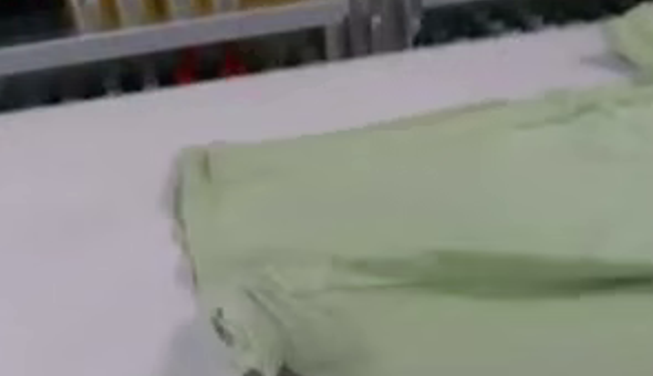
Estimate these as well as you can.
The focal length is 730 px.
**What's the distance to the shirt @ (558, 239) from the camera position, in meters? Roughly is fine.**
approximately 0.36 m

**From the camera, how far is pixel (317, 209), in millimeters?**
approximately 422 mm

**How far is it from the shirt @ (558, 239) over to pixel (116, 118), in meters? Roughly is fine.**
approximately 0.37 m

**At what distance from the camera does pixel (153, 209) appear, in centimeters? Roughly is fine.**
approximately 45 cm

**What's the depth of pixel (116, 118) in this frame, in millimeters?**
approximately 585 mm

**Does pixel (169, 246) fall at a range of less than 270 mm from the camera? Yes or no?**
no

